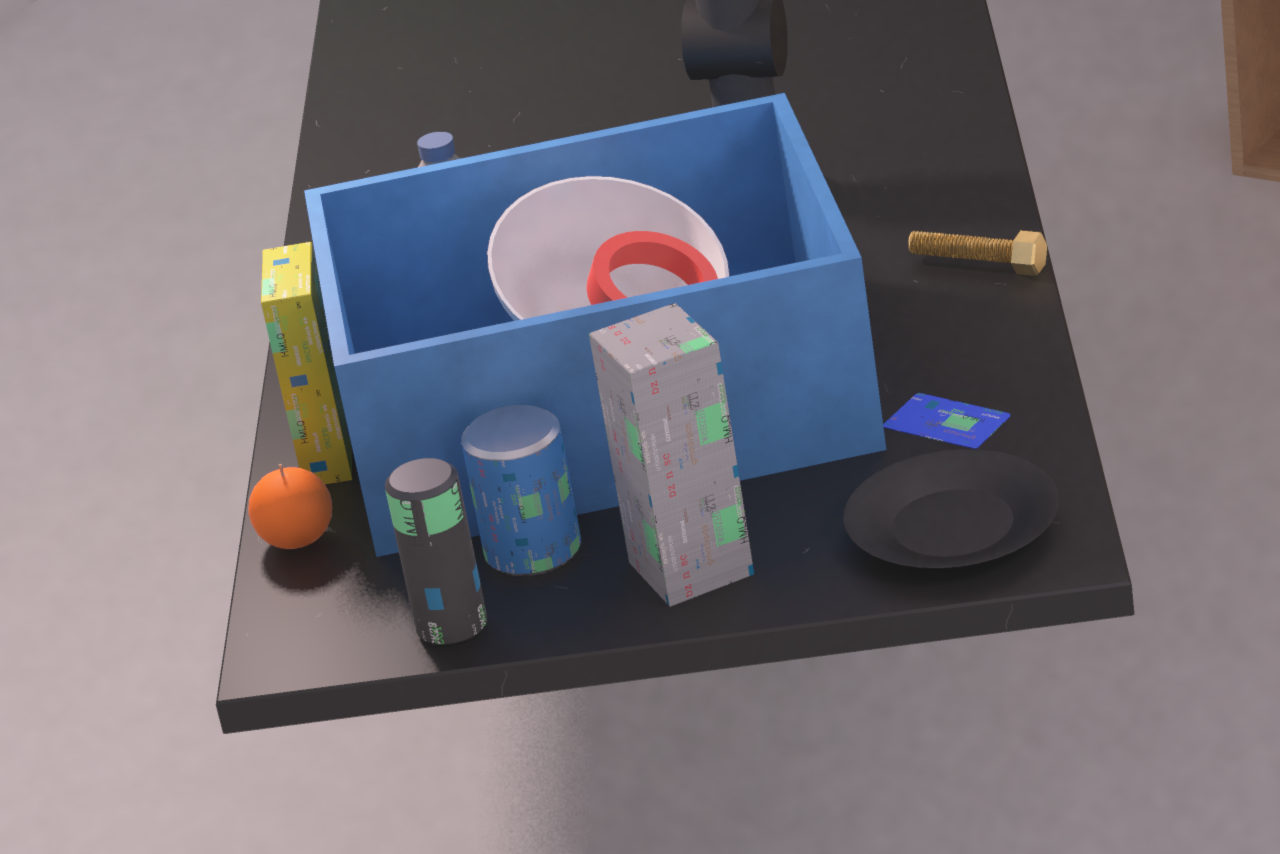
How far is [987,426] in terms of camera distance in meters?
2.712

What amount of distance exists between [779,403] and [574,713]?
41.17 inches

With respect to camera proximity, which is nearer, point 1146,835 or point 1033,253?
point 1033,253

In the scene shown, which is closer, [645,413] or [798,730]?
[645,413]

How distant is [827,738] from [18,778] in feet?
2.816

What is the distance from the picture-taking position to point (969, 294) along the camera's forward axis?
289.3 centimetres

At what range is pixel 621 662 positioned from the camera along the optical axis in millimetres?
2533

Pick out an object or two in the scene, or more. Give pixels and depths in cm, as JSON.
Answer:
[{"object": "bolt", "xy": [988, 249], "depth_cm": 291.2}, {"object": "can", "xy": [436, 551], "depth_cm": 251.7}]

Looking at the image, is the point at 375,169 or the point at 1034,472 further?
the point at 375,169

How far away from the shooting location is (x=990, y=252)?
2.912 m

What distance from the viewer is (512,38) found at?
3460 millimetres

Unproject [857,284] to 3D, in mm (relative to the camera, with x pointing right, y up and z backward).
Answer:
(163, 107, -2630)

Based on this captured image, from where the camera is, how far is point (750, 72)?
2.994m

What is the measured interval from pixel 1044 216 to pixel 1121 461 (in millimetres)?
595

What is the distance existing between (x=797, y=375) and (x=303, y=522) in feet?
1.287

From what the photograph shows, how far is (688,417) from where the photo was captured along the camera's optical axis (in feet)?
8.200

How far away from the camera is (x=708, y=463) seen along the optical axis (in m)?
2.524

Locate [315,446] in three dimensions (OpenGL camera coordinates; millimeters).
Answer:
(-255, -15, -2765)
